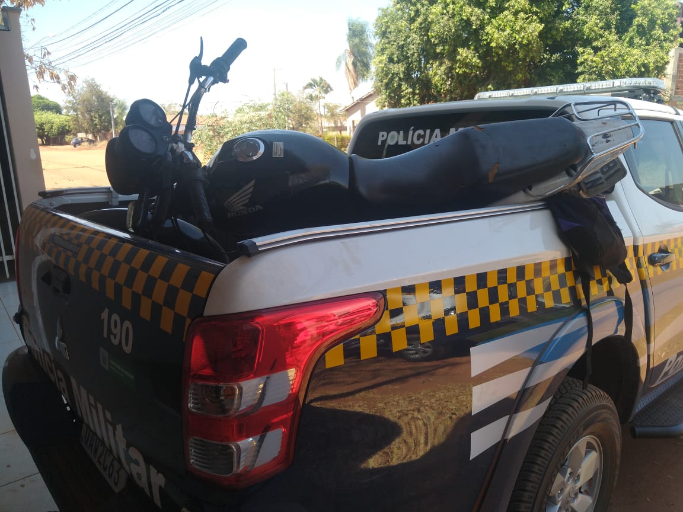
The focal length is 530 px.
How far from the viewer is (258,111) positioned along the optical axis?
1900 centimetres

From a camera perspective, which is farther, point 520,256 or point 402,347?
point 520,256

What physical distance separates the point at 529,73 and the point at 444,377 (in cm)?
1734

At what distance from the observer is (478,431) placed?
1.53m

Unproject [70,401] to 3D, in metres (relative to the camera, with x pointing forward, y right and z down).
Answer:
(1.96, -0.99, 0.53)

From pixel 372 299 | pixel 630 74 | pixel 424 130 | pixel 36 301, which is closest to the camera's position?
pixel 372 299

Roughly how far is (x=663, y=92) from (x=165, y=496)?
12.2 feet

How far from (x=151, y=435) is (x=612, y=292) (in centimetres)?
172

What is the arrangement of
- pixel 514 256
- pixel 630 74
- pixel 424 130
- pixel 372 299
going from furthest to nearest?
pixel 630 74
pixel 424 130
pixel 514 256
pixel 372 299

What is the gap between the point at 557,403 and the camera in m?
1.89

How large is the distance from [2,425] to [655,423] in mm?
3756

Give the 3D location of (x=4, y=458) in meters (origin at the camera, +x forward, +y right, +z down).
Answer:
(3.00, -1.89, 1.14)

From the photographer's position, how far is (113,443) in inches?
64.7

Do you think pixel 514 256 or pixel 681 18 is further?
pixel 681 18

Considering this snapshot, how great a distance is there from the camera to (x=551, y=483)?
1.84 metres

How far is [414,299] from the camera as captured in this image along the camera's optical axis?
1.39 metres

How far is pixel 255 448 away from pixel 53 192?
2.01m

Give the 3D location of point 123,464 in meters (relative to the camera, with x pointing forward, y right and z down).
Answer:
(1.59, -0.65, 0.62)

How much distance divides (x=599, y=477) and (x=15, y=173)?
283 inches

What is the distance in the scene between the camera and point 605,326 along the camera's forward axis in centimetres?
200

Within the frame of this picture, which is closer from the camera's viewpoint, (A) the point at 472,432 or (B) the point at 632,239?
(A) the point at 472,432

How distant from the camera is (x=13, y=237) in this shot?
6.87m

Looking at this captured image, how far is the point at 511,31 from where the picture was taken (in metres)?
15.0
